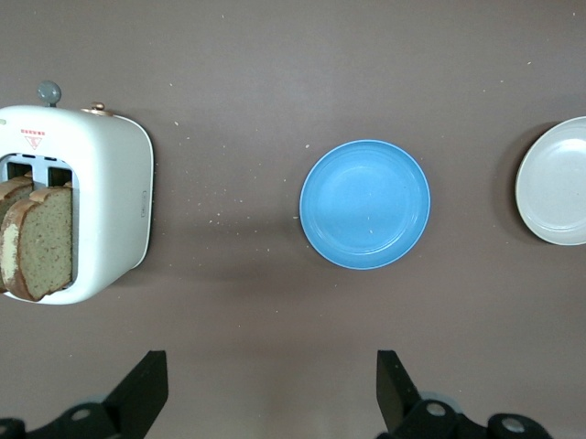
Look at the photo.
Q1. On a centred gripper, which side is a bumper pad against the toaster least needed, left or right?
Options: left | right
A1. right

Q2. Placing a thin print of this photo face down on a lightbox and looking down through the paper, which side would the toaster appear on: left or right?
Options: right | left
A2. right

